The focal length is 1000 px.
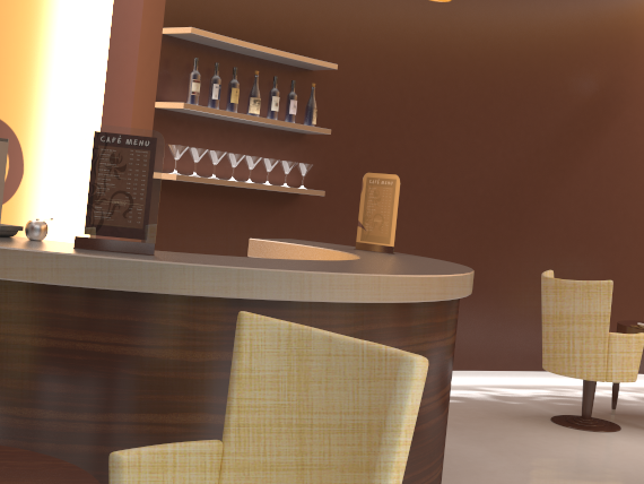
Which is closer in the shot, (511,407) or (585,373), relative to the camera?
(585,373)

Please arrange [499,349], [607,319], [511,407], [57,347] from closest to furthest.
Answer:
[57,347]
[607,319]
[511,407]
[499,349]

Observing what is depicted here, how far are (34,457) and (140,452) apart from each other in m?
0.26

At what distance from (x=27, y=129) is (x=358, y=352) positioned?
4.27 meters

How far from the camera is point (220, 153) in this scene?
248 inches

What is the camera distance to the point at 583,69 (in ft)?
27.2

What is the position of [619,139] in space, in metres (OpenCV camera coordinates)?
(2.57, -0.88, 8.46)

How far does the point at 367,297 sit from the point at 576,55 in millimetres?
5449

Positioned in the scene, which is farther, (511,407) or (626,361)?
(511,407)

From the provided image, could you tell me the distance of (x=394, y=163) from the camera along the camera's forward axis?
7523 millimetres

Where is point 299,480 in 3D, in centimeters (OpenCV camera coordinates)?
(-6, 62, 266)

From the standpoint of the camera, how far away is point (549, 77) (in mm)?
8158

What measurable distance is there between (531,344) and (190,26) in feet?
12.9

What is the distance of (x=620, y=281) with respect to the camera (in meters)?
8.57

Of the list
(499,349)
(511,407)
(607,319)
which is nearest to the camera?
(607,319)

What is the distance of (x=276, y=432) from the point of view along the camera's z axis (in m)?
2.70

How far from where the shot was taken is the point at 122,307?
10.5 ft

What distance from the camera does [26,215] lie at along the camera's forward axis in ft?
20.9

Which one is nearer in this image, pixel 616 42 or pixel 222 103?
pixel 222 103

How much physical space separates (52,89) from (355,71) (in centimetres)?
210

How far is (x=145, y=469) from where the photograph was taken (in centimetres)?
256

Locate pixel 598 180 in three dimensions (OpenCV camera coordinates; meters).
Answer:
(2.37, -0.53, 8.42)

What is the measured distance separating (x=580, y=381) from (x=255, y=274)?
6.00 m
